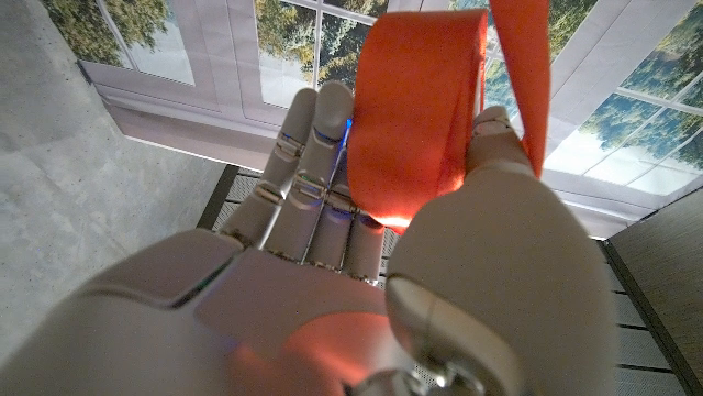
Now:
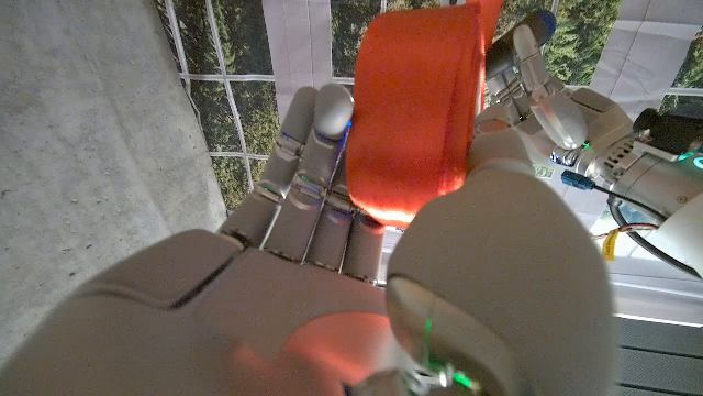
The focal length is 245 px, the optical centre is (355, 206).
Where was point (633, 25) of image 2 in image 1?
out of view
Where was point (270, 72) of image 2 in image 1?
out of view
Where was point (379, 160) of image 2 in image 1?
moved
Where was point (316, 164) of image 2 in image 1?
moved
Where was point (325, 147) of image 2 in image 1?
moved
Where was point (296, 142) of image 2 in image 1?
moved
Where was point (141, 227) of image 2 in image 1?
out of view
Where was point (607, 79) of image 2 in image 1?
out of view
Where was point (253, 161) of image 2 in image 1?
out of view
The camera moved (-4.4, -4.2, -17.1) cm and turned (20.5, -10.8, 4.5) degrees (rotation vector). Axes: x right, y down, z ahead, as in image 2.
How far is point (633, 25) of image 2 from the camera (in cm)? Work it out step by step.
Same point in image 1: out of view, so can't triangulate
Depth by eye ≈ 47.8 cm
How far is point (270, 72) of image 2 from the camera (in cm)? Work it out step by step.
Same point in image 1: out of view, so can't triangulate
Depth by eye ≈ 61.5 cm
